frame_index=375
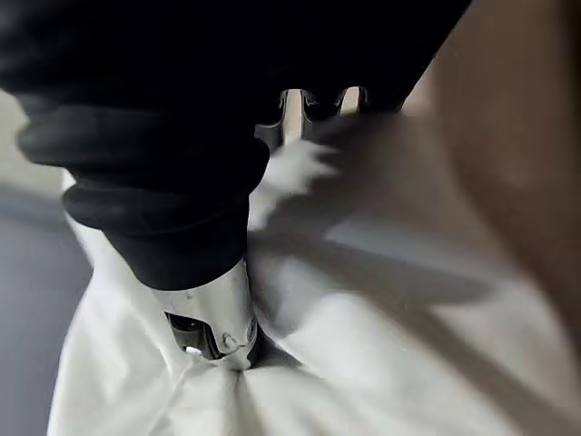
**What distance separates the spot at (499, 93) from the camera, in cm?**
11.9 centimetres

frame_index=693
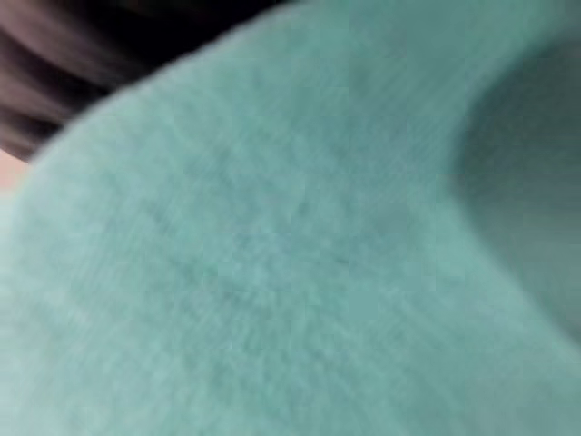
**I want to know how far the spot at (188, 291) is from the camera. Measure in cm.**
3.5 centimetres

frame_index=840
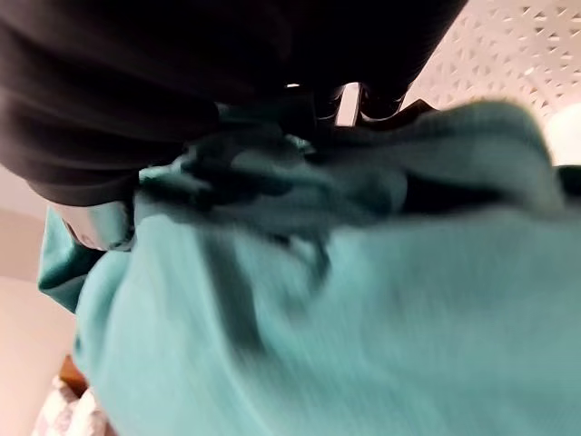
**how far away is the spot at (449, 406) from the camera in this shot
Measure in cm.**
5.8 centimetres

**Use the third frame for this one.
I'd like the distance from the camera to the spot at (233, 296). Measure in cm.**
6.2 centimetres

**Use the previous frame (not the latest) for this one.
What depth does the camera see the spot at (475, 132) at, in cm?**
3.7 centimetres

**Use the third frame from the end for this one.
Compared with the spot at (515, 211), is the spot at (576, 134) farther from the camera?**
yes

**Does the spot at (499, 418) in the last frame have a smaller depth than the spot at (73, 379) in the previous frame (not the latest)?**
no

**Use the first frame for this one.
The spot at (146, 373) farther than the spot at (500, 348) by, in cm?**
3.7 centimetres

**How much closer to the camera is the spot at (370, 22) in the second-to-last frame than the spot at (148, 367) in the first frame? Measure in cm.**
7.7 centimetres

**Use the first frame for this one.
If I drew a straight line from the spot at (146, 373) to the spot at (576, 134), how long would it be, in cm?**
19.8 centimetres

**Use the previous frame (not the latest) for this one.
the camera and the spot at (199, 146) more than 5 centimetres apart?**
no

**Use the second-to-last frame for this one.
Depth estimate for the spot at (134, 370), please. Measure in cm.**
3.4 centimetres

